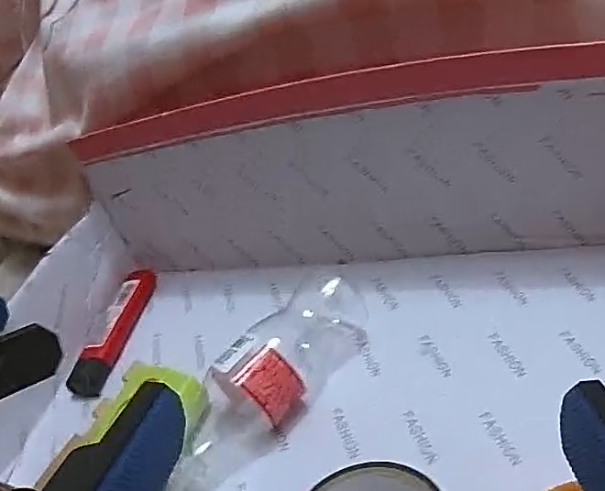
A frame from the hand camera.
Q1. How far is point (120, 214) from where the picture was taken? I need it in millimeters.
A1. 301 mm.

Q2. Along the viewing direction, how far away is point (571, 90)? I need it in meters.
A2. 0.176 m.

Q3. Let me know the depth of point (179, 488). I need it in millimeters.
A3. 192 mm.

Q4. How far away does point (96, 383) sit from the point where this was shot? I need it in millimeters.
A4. 251 mm.

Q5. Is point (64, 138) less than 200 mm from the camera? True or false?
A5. False.

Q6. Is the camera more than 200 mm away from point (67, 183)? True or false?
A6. True.

